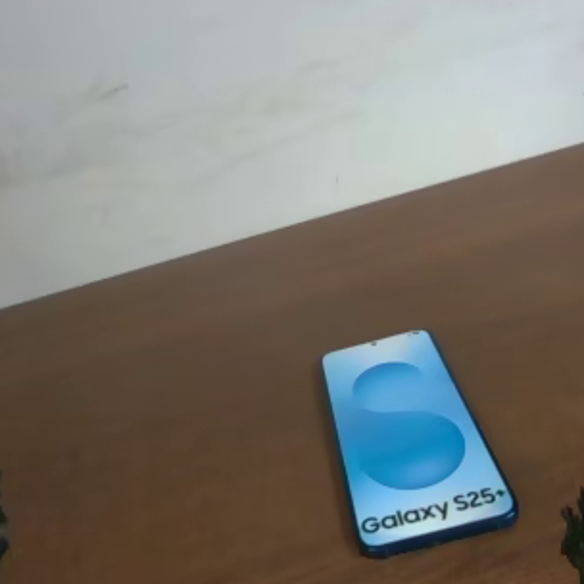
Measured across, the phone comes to 2.9 in.
